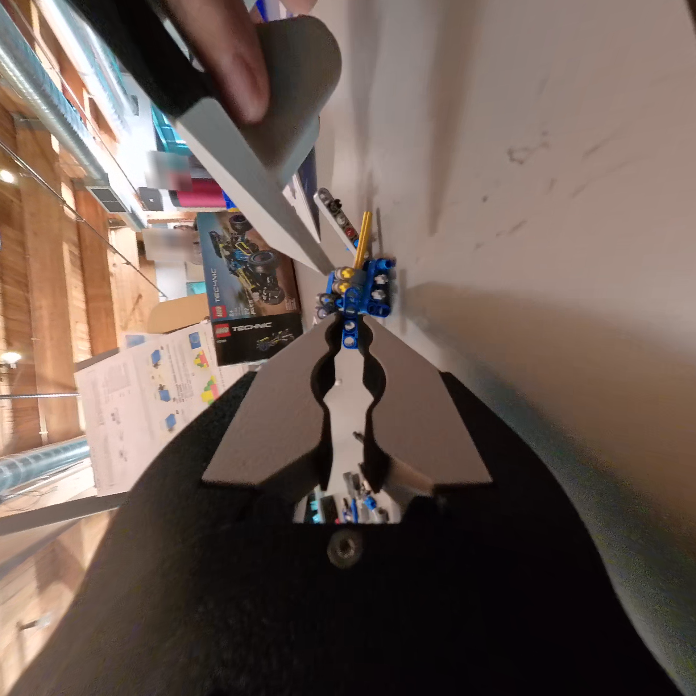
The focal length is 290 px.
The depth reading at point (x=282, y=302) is 19 inches.
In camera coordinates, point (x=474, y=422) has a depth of 3 inches.
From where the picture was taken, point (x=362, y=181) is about 7 inches away.
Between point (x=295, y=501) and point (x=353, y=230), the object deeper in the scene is point (x=353, y=230).
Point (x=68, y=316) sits 149 inches from the camera.
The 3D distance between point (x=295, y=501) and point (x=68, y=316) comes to 205 inches.
